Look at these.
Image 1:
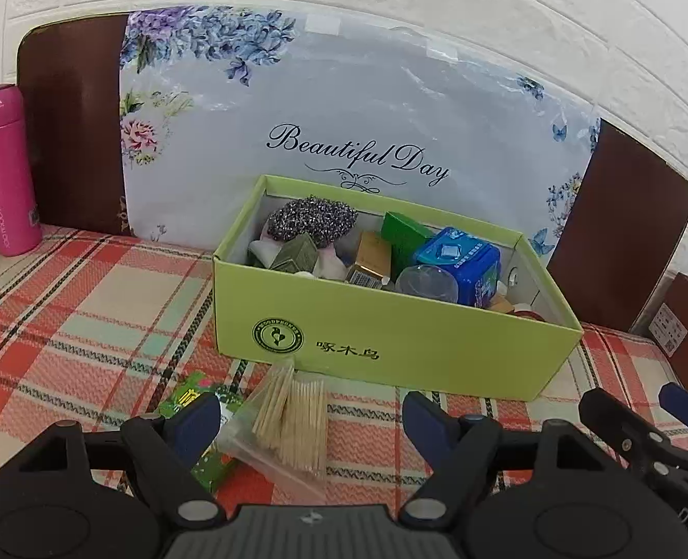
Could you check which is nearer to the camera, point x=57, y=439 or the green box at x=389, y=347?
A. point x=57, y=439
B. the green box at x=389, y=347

A

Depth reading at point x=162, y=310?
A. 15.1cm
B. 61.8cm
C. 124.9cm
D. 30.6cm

D

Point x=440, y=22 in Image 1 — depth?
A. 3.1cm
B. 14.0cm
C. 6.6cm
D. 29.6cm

D

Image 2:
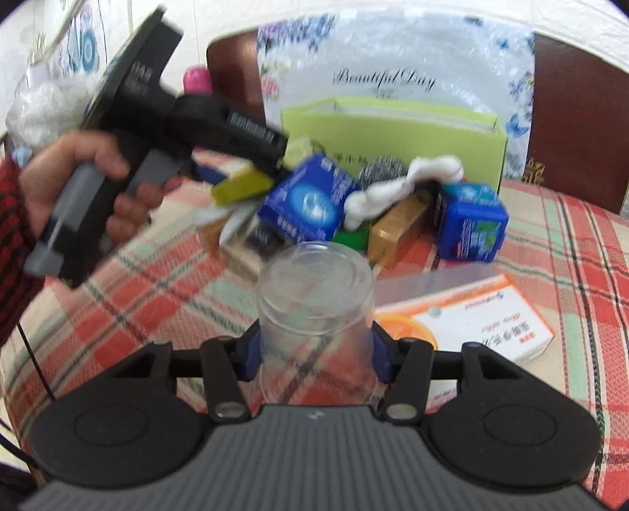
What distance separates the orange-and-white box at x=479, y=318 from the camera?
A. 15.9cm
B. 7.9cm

A

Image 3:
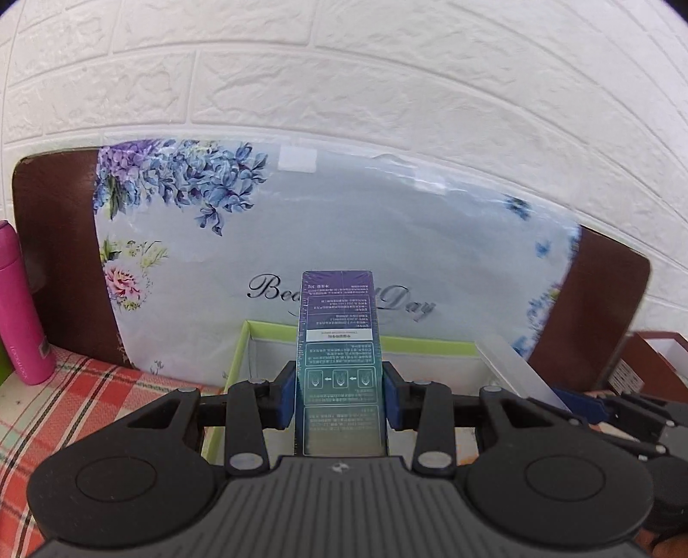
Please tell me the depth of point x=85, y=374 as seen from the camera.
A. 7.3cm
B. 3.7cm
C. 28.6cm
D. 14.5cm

C

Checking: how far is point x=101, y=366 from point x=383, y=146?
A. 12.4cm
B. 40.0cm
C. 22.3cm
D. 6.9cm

B

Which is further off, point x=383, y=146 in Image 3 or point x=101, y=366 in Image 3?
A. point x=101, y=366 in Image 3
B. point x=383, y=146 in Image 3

A

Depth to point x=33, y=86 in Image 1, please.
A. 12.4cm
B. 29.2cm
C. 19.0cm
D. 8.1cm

B

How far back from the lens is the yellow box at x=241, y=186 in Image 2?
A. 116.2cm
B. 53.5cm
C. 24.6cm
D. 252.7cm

C

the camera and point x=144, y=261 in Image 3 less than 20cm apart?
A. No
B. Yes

A

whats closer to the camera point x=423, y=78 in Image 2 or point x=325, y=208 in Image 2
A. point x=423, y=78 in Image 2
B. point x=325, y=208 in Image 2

B

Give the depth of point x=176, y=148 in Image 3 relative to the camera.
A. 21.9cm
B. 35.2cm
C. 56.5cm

A

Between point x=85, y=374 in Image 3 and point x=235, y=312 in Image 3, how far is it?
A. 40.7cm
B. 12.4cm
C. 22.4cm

C

